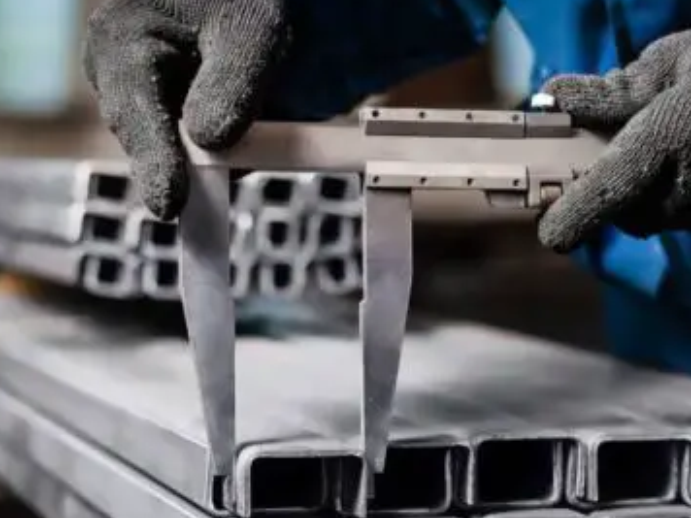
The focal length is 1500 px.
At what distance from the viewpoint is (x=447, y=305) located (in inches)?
116

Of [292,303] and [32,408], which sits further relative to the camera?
[292,303]

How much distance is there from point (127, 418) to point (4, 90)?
4.50m

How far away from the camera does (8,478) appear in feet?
3.94

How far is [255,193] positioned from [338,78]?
0.44 feet

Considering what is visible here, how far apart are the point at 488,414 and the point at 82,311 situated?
70 centimetres

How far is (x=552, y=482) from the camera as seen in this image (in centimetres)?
81

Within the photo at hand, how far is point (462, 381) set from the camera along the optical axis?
1.04m

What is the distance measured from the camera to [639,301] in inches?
52.9

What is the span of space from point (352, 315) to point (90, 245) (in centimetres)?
35

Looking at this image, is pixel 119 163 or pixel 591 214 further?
pixel 119 163

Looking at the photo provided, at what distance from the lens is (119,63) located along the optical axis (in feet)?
3.01

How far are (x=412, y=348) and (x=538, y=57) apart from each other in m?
0.27

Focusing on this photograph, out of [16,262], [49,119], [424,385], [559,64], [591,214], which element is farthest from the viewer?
[49,119]

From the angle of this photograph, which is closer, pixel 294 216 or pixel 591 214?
pixel 591 214

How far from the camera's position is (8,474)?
1.20m

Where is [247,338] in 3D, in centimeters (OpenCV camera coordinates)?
(-8, 7, 129)

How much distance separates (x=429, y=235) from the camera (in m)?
3.61

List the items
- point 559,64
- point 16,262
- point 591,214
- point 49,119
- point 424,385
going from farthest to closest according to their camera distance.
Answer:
point 49,119, point 16,262, point 559,64, point 424,385, point 591,214

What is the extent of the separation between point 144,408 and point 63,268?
15.5 inches

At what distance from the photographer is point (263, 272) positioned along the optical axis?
1.29 m

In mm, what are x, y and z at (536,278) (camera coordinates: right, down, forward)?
(406, 41, 3192)

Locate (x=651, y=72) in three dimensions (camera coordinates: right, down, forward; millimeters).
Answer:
(165, -101, 812)
